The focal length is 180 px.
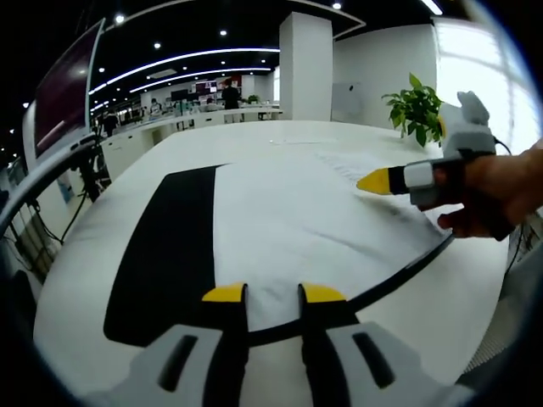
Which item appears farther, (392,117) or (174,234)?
(392,117)

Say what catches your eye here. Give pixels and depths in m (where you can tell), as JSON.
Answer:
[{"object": "blank page", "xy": [280, 212], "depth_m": 0.200}, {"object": "potted plant", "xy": [416, 107]}]

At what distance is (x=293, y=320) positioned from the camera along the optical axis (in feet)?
0.325

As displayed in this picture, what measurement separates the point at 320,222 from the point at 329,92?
3.141 meters

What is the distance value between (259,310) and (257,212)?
116mm

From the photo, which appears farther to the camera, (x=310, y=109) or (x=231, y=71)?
(x=231, y=71)

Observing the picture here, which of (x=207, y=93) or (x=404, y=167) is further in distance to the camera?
(x=207, y=93)

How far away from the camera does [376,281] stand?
0.376ft

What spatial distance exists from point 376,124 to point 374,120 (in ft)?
0.244

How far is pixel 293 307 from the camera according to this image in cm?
10.7

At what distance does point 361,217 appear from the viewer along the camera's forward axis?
182 mm

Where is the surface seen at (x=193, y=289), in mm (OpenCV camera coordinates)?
(-63, 68, 118)

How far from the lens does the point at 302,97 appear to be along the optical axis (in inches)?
96.34

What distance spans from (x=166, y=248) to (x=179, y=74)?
7120 millimetres

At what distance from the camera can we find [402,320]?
3.37 inches

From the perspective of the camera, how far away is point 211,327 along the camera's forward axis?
2.46 inches

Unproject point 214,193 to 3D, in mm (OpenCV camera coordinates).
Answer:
(-85, -14, 245)

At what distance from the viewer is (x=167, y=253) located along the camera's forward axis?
14.8cm
